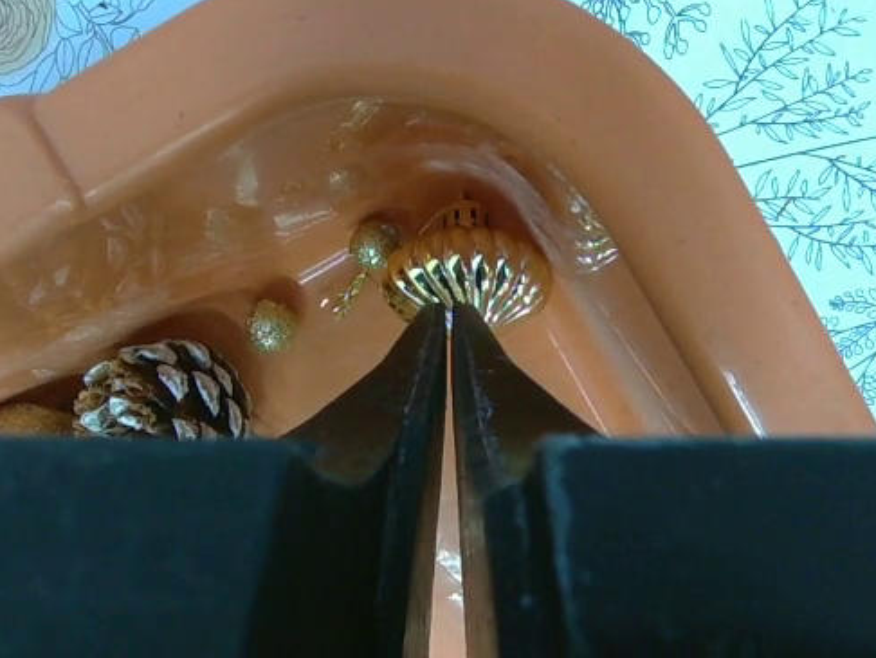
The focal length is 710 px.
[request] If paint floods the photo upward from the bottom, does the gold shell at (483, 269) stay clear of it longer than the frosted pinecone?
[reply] yes
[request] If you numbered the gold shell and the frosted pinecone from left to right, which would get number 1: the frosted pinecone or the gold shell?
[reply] the frosted pinecone
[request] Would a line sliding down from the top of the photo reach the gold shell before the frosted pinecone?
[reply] yes
